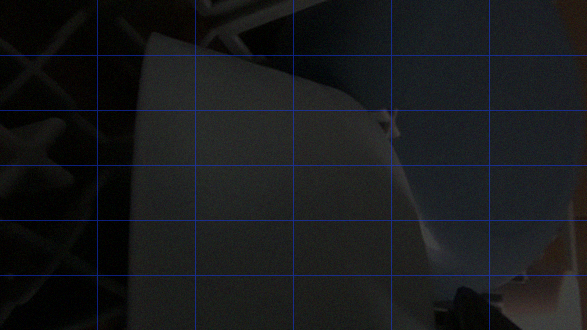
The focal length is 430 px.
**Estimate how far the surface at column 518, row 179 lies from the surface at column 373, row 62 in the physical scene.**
approximately 104 mm

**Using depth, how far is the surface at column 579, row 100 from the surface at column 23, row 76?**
approximately 260 mm

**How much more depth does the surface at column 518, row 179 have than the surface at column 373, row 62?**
approximately 43 mm

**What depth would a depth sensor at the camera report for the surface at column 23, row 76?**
approximately 126 mm

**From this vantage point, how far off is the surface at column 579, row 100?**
approximately 230 mm

